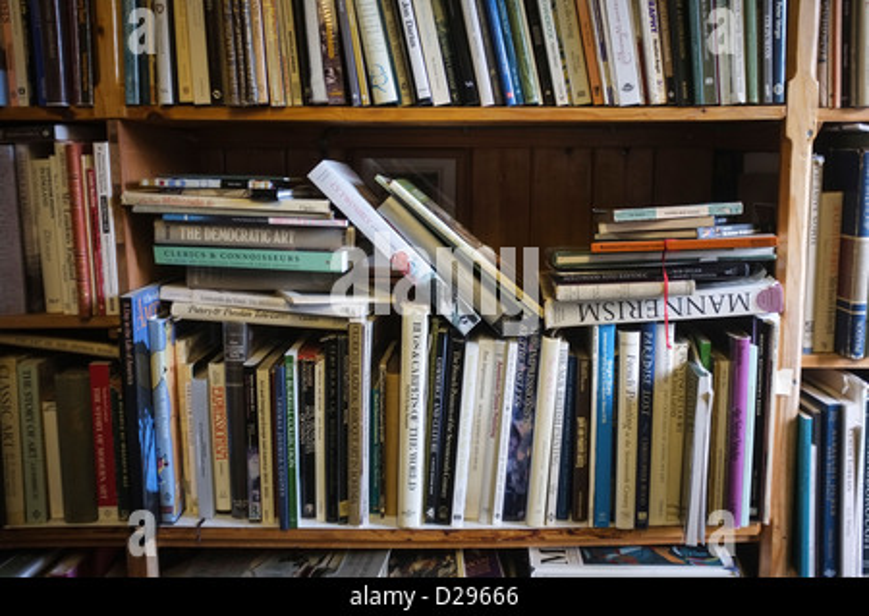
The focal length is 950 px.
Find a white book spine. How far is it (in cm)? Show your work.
Pixel: (412, 416)
Edges: (410, 528), (416, 306)
Size in the image = sqrt((416 - 410)^2 + (528 - 306)^2) = 222 px
Real size: about 25.2 cm
Distance = focal length * real size / size in the image = 950 * 25.2 / 222 = 107.8 cm
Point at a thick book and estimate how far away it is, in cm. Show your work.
Pixel: (672, 306)
Edges: (545, 315), (783, 296)
Size in the image = sqrt((783 - 545)^2 + (315 - 296)^2) = 239 px
Real size: about 27.0 cm
Distance = focal length * real size / size in the image = 950 * 27.0 / 239 = 107.3 cm
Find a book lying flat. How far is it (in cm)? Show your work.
Pixel: (684, 244)
Edges: (591, 248), (777, 240)
Size in the image = sqrt((777 - 591)^2 + (248 - 240)^2) = 186 px
Real size: about 20.6 cm
Distance = focal length * real size / size in the image = 950 * 20.6 / 186 = 105.2 cm
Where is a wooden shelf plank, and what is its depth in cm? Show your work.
Pixel: (460, 112)
Edges: (124, 112), (784, 112)
Size in the image = 784 - 124 = 660 px
Real size: about 73.9 cm
Distance = focal length * real size / size in the image = 950 * 73.9 / 660 = 106.4 cm
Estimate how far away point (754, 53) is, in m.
1.056
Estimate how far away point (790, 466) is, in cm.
111.9
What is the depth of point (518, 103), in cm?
107.7
